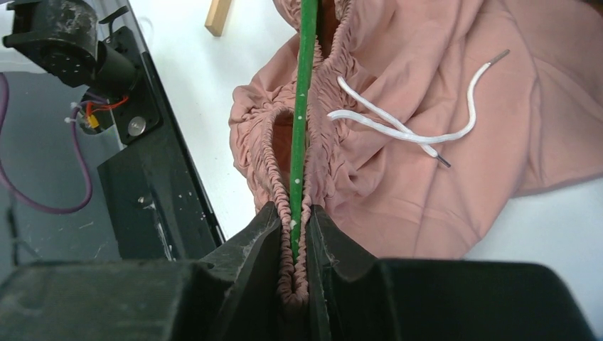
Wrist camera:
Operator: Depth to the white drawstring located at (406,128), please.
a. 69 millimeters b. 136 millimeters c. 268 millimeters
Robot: c
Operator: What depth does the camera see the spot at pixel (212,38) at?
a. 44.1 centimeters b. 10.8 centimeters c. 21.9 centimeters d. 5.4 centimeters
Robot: a
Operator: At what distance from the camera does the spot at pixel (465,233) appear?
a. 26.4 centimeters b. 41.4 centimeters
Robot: a
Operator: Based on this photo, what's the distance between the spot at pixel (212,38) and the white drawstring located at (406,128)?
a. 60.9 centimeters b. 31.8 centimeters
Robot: b
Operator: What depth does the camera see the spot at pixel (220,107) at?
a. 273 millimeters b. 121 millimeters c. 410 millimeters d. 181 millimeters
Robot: c
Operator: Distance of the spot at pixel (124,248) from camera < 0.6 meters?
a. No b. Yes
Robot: b
